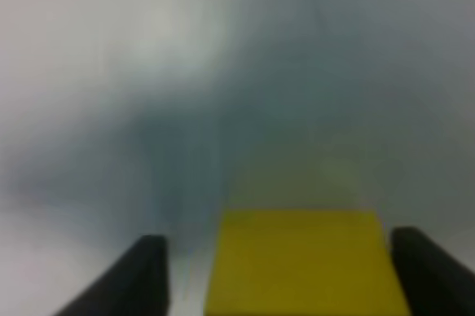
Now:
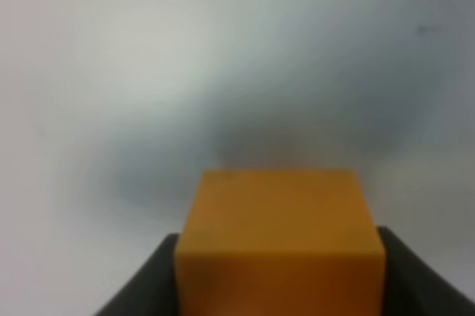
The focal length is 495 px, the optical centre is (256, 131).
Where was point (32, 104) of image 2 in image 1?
out of view
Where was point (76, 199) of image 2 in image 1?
out of view
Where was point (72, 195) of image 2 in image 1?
out of view
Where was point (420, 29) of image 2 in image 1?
out of view
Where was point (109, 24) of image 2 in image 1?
out of view
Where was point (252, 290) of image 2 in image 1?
out of view
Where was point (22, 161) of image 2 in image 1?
out of view
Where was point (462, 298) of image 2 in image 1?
on the gripper
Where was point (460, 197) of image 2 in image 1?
out of view
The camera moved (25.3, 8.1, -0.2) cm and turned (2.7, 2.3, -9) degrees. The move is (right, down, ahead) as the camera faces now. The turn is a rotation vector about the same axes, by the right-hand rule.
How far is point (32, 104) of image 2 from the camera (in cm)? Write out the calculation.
Same point in image 1: out of view, so can't triangulate
Estimated depth ~ 14.1 cm
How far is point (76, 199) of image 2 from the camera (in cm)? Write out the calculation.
Same point in image 1: out of view, so can't triangulate
Estimated depth ~ 14.9 cm
